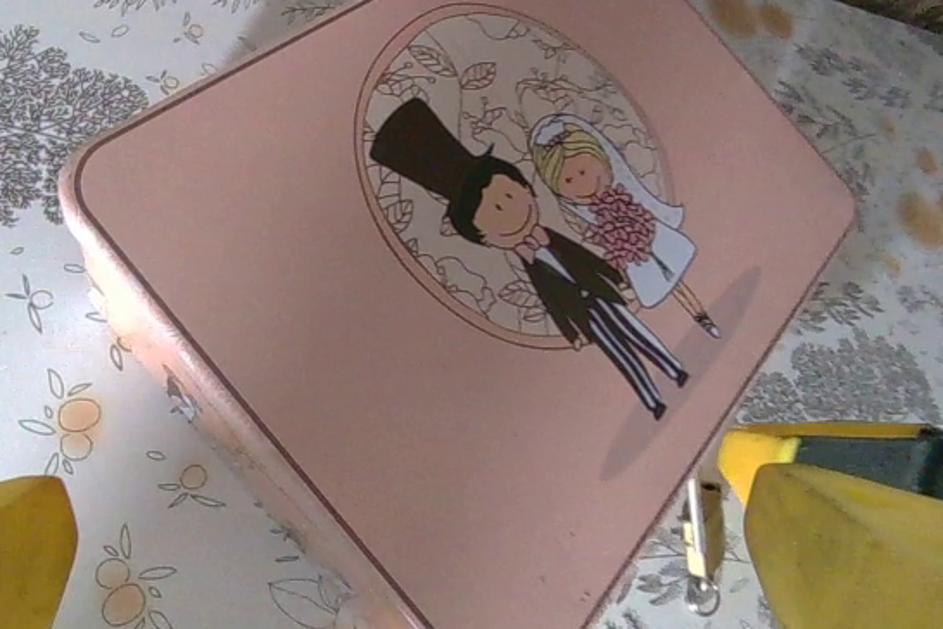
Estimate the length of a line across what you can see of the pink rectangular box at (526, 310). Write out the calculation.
Actual size ≈ 17.4 cm
Edges: (290, 36), (679, 488)
Apparent size = sqrt((679 - 290)^2 + (488 - 36)^2) = 596 px
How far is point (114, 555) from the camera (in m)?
0.213
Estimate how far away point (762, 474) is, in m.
0.091
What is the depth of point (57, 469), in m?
0.215
